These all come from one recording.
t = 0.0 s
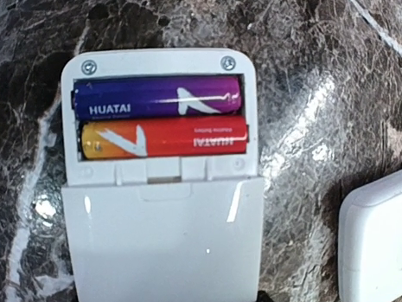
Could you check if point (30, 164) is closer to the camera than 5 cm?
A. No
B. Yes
A
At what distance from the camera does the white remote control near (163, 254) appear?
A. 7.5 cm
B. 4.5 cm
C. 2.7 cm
A
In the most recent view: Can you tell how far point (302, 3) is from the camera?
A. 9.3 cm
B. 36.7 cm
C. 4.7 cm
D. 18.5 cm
A
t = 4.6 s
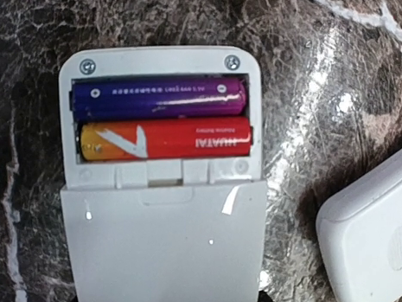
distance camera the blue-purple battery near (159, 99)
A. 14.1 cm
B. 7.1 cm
B
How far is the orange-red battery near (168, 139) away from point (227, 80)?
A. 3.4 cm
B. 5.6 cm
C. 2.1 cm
C
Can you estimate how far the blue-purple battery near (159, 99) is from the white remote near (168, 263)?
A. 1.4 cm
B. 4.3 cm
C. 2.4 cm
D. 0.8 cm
B
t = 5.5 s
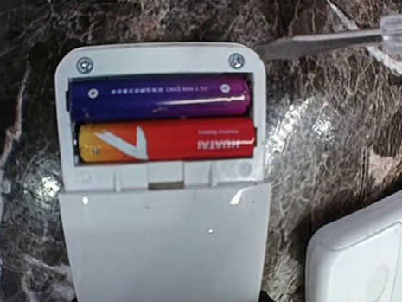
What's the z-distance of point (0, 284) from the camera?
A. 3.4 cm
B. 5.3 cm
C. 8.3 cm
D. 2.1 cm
C
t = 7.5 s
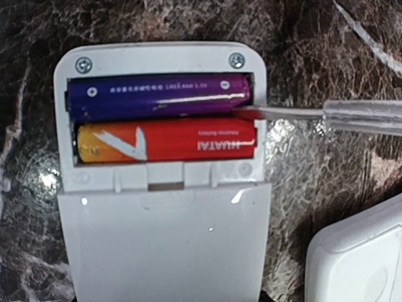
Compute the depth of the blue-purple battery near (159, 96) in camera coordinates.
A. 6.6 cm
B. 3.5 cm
A
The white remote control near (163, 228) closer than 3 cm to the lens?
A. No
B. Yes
A
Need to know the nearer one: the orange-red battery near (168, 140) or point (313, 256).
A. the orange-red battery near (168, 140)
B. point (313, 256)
A
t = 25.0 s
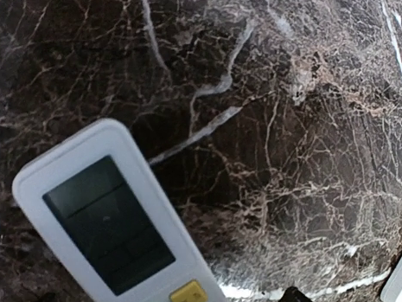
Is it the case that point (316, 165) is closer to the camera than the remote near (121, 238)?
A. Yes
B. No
B
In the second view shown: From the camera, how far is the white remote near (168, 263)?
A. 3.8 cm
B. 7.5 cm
B
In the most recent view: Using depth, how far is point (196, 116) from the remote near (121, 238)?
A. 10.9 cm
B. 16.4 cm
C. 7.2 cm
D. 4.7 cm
D
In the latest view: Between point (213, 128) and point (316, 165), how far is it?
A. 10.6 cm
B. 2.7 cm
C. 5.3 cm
C
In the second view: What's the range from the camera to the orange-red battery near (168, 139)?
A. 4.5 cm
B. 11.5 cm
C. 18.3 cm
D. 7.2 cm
D
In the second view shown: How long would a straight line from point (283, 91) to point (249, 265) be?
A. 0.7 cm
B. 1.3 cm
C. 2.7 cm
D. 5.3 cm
D
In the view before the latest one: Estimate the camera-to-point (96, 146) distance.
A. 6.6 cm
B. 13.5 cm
A
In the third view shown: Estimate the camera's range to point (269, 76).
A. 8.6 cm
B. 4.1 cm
A
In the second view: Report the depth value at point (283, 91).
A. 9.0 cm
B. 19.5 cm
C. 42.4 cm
A
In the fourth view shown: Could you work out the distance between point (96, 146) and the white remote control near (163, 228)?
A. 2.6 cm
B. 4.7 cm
A
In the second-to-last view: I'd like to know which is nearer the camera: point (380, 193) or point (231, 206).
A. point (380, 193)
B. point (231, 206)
B
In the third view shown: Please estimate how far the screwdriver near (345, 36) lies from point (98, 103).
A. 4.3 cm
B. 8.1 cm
B
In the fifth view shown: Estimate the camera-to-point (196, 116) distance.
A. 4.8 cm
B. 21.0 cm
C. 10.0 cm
C
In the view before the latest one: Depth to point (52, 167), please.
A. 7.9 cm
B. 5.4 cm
A
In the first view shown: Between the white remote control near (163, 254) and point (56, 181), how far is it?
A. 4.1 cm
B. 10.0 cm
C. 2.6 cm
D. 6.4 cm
A
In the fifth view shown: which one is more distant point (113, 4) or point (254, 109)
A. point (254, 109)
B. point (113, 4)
A
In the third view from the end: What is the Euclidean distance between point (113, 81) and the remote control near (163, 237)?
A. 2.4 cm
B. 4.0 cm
B
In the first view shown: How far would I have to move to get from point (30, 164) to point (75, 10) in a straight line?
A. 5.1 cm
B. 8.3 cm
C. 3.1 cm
A
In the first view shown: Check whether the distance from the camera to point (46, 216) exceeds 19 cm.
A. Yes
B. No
B
